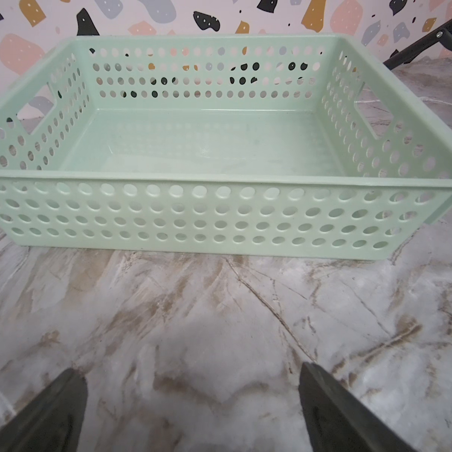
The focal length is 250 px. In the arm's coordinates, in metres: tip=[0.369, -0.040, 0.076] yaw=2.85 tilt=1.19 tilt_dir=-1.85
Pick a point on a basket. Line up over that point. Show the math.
Basket: pixel (187, 219)
Spot straight below the gripper: (195, 410)
Offset right in the image ≈ -0.004 m
Offset up in the image ≈ 0.097 m
Image right, in the arm's axes = (cos(yaw), sin(yaw)) = (cos(2.85), sin(2.85)) = (-0.958, 0.287)
Image up, in the arm's axes = (-sin(yaw), cos(yaw)) = (-0.287, -0.958)
Move = offset right × image right + offset up × image up = -0.004 × (-0.958, 0.287) + 0.097 × (-0.287, -0.958) = (-0.024, -0.094) m
New position = tip + move = (0.369, -0.040) + (-0.024, -0.094) = (0.345, -0.134) m
Length of the move = √((-0.024)² + (-0.094)²) = 0.097 m
Lined up already (within 0.02 m)? 0.097 ≥ 0.02, so no
